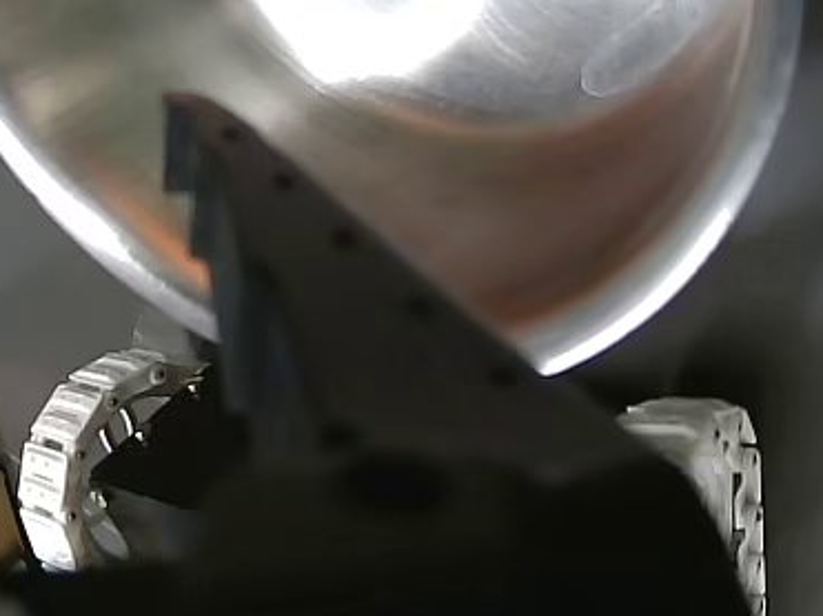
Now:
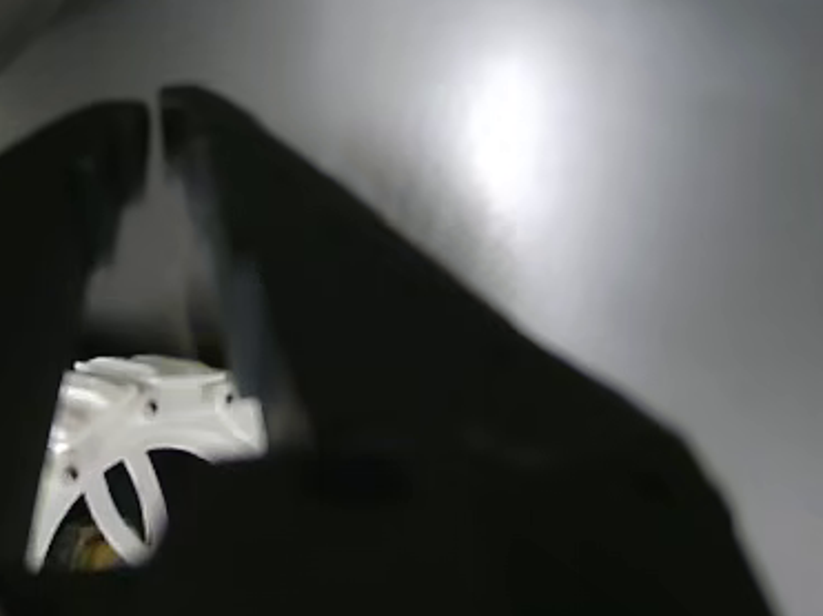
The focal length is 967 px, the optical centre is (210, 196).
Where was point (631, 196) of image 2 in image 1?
out of view
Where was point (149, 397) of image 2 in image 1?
[714, 428]
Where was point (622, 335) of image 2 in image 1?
out of view
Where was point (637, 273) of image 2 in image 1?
out of view
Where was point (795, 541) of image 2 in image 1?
out of view
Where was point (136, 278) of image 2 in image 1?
[642, 334]
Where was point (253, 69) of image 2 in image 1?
[814, 161]
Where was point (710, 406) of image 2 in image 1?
out of view
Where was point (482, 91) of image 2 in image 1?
out of view
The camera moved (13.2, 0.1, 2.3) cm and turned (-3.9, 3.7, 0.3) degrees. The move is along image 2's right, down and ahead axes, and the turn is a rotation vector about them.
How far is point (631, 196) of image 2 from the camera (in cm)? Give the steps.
Same point in image 1: out of view, so can't triangulate
Estimated depth ~ 15.1 cm
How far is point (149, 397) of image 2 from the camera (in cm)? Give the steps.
Same point in image 1: (714, 428)
Lens distortion: too large to triangulate
Estimated depth ~ 20.7 cm
